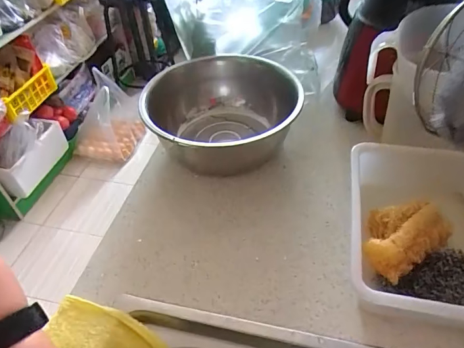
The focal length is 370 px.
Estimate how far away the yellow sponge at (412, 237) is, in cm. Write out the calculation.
Edge pixels: (366, 261), (435, 206)
Physical span ≈ 11.6 cm
Span in pixels = √((435 − 366)² + (261 − 206)²) = 88 px
Distance = focal length × physical span ÷ span in pixels = 370 × 11.6 ÷ 88 = 48.8 cm
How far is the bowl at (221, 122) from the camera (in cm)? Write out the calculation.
Edge pixels: (138, 106), (303, 106)
Physical span ≈ 29.2 cm
Span in pixels = 303 − 138 = 165 px
Distance = focal length × physical span ÷ span in pixels = 370 × 29.2 ÷ 165 = 65.5 cm
